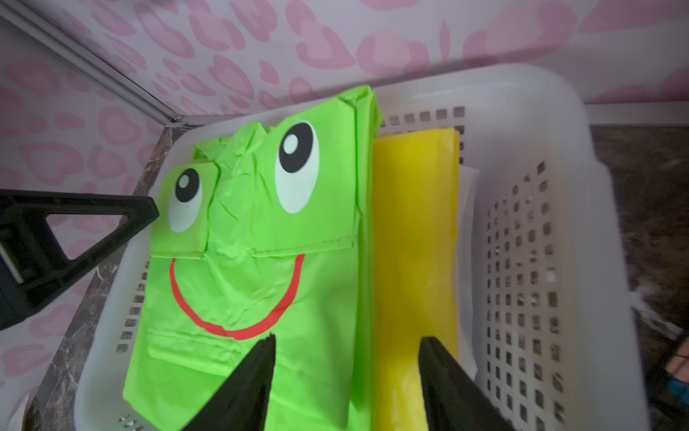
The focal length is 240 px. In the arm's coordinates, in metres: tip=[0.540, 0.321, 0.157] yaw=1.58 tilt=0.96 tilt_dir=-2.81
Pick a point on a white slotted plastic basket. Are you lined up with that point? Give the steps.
White slotted plastic basket: pixel (553, 342)
Where the gripper would land if lowered straight down: (353, 352)
Offset right in the picture ~ 0.080 m
Offset up in the picture ~ 0.004 m
Picture right, in the arm's axes = (cos(yaw), sin(yaw)) = (cos(1.58), sin(1.58)) = (-0.009, 1.000)
Picture up, in the arm's axes = (-sin(yaw), cos(yaw)) = (-1.000, -0.009)
Move = offset right * picture right + offset up * picture up = 0.080 * (-0.009, 1.000) + 0.004 * (-1.000, -0.009) = (-0.005, 0.080) m
Target = tip + move = (0.540, 0.321) + (-0.005, 0.080) = (0.535, 0.401) m
Length of the move = sqrt((-0.005)**2 + 0.080**2) = 0.080 m
Lined up (within 0.02 m)? 0.080 >= 0.02, so no
